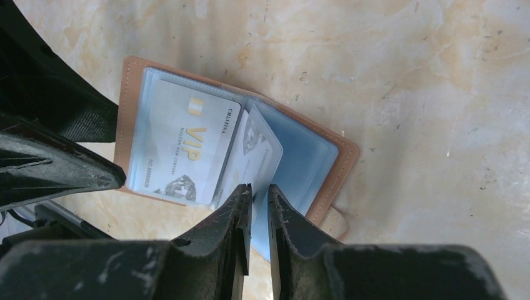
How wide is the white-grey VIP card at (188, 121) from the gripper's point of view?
5.9 centimeters
